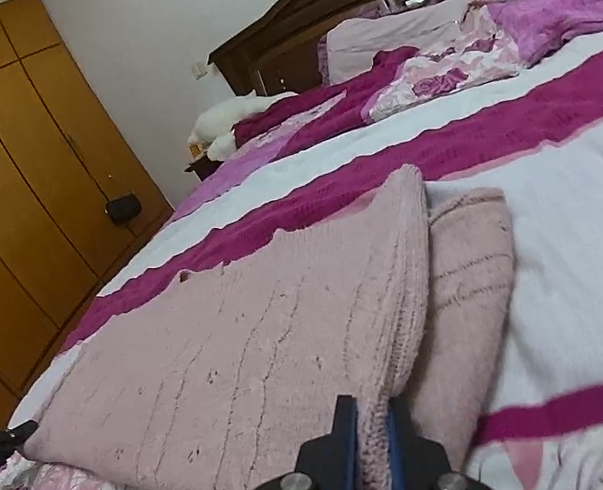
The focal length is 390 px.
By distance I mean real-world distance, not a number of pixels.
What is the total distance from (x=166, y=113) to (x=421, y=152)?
7.332 ft

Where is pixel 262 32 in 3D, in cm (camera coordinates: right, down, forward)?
(-23.5, -109.2, 175.6)

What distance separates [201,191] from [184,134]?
52.24 inches

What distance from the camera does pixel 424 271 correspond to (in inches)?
6.73

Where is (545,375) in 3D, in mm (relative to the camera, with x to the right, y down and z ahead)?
(84, 43, 108)

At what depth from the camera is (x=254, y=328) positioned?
239mm

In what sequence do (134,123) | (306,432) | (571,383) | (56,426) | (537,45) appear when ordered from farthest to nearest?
(134,123) > (537,45) > (56,426) > (306,432) > (571,383)

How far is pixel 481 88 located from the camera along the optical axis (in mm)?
473

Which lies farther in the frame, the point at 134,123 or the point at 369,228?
the point at 134,123

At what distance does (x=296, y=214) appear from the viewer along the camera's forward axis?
0.383 metres

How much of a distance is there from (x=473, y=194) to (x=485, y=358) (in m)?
0.106

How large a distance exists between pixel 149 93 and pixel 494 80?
2.248 metres

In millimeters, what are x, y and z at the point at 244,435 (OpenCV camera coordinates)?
(-28, 85, 159)

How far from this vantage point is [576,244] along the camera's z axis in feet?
0.478

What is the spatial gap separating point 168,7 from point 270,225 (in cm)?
213.1

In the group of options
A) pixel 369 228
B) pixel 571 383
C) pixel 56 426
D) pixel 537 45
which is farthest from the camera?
pixel 537 45

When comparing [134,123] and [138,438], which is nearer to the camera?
[138,438]

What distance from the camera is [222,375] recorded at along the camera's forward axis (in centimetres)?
21.1

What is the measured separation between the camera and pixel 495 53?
522 millimetres

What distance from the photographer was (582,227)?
15.1 cm

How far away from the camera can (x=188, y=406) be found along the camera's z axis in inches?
8.13

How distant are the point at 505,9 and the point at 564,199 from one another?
1.905 feet

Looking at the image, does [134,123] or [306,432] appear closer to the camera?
[306,432]
